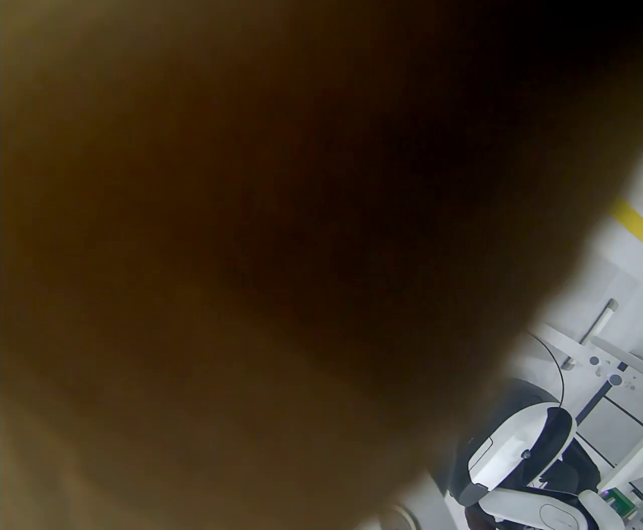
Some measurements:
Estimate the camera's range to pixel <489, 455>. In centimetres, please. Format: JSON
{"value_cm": 104.1}
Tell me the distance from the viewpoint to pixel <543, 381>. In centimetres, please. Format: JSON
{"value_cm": 130.6}
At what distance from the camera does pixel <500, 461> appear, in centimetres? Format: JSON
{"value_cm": 102.4}
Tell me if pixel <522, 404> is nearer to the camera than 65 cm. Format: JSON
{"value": false}
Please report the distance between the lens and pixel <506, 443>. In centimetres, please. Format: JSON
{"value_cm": 101.4}
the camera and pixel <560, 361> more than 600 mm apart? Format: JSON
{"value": true}
